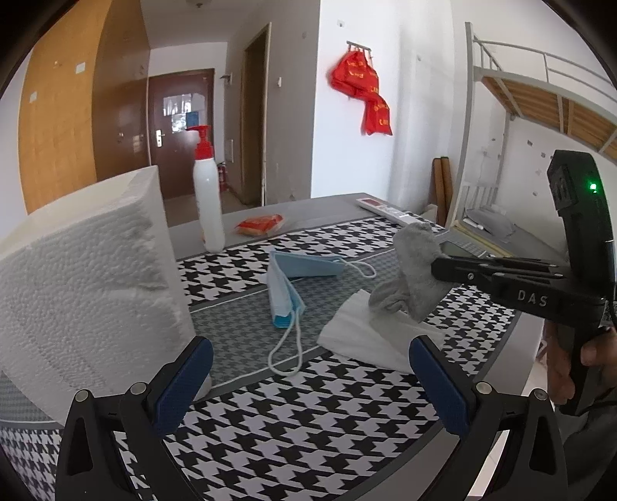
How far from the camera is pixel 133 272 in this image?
0.295 ft

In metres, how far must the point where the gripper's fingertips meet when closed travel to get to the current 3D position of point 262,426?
0.093

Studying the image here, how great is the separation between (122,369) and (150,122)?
3.833 meters

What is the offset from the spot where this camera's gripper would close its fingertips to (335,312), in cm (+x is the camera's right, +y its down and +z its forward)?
(2.8, 1.4, 12.8)

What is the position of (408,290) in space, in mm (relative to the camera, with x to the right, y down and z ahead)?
(84, 19, 191)

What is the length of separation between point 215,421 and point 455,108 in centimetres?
279.3

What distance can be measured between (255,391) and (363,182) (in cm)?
166.6

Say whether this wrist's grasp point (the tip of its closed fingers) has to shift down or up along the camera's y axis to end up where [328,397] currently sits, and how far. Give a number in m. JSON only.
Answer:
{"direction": "down", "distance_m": 0.071}

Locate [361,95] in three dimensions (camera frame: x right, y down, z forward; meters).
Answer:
(0.313, -1.065, 1.160)

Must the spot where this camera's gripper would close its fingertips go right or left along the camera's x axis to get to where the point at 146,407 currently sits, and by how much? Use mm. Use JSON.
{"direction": "left", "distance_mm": 54}

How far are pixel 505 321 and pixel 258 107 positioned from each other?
2.826m

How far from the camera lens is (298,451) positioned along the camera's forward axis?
5.23 inches

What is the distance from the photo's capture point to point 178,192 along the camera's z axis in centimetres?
317.3

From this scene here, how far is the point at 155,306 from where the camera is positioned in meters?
0.105

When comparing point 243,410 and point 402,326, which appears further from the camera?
point 402,326

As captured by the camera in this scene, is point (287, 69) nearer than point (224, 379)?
No

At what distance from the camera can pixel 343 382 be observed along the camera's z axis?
0.609ft

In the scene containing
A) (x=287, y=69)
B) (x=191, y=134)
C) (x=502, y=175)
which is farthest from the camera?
(x=191, y=134)

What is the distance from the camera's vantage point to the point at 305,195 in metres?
1.521

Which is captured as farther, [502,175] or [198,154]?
[502,175]

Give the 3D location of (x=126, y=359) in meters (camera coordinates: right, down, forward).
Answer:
(-0.111, 0.056, 0.104)

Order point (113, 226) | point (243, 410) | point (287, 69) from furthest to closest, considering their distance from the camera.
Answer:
point (287, 69)
point (243, 410)
point (113, 226)

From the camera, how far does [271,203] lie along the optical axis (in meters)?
2.043

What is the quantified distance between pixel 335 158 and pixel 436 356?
151.0 centimetres

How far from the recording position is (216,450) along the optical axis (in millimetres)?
126

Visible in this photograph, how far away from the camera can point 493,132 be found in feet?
4.625

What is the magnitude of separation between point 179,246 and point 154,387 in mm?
366
